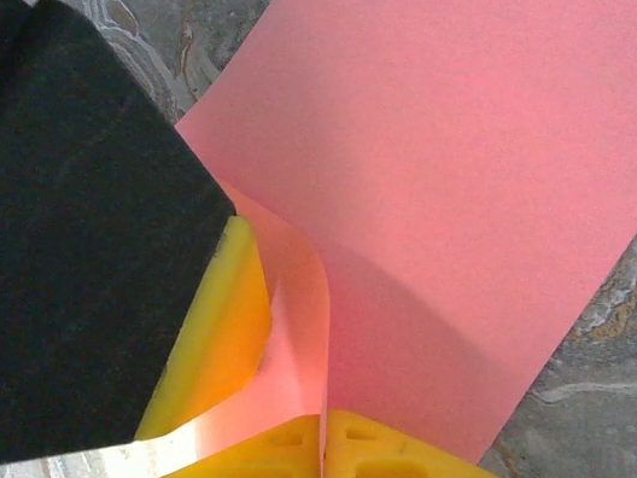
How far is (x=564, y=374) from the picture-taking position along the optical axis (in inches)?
3.38

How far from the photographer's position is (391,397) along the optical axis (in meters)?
0.09

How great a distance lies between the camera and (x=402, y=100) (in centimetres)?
10.6

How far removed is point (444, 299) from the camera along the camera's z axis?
9.4 centimetres

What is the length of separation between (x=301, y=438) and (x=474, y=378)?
35mm

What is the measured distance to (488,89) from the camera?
101mm

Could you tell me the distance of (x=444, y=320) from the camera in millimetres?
93

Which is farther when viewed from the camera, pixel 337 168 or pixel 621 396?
pixel 337 168

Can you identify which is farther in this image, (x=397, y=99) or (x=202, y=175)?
(x=397, y=99)

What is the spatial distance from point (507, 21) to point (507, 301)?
6.0cm

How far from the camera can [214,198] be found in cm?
6.9

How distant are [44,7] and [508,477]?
10.2 cm

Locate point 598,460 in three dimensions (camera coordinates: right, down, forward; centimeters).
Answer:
(5.0, 3.9, 8.1)

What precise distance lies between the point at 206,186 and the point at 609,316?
75mm

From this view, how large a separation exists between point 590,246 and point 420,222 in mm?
32

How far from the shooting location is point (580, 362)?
85 millimetres

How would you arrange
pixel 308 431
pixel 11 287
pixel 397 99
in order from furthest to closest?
pixel 397 99, pixel 308 431, pixel 11 287

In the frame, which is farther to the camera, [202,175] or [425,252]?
[425,252]

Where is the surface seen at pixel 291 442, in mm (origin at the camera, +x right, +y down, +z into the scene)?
(-5, 34, 78)

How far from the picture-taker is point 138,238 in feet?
0.20

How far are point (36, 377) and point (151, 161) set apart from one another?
30 mm

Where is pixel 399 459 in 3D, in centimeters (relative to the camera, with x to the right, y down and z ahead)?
(1.2, 3.4, 7.0)

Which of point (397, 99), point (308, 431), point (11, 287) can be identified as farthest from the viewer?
point (397, 99)
